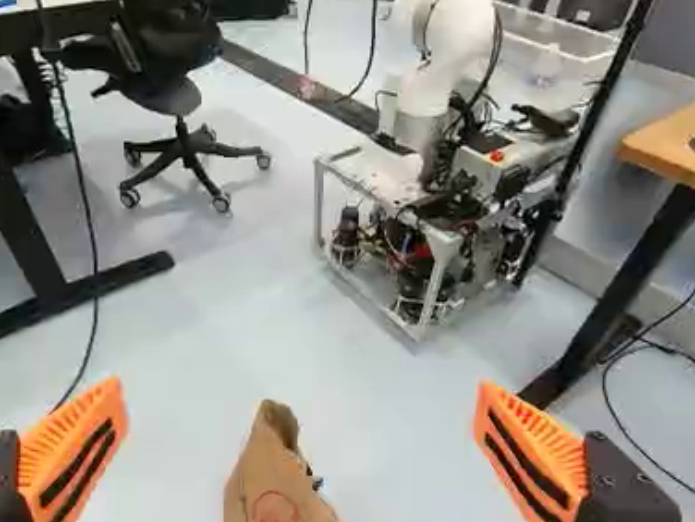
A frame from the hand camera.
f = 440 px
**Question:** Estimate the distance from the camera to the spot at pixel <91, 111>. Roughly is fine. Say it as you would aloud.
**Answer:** eight feet

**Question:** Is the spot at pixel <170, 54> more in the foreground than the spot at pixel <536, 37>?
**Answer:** no

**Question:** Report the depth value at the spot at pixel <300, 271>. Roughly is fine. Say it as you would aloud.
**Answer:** five feet

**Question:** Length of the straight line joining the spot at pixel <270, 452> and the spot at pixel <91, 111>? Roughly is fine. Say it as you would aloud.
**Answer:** eight feet

